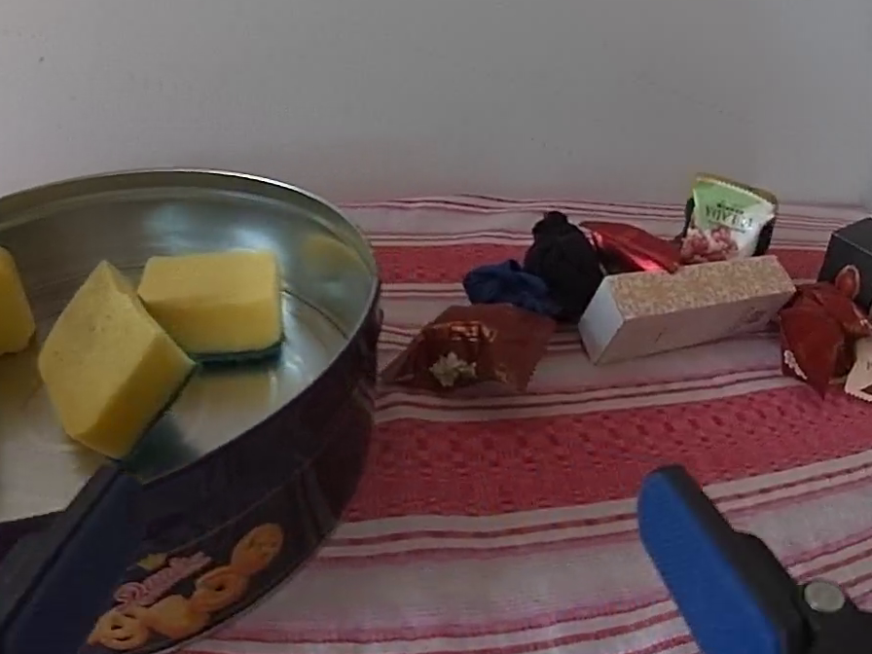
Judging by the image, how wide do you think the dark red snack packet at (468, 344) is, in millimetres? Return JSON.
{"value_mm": 35}
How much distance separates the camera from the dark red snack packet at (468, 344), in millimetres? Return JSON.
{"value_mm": 247}
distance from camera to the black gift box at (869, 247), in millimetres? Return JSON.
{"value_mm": 289}
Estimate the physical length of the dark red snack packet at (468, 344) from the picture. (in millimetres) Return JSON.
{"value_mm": 61}
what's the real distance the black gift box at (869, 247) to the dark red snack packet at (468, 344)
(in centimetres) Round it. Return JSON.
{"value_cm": 28}
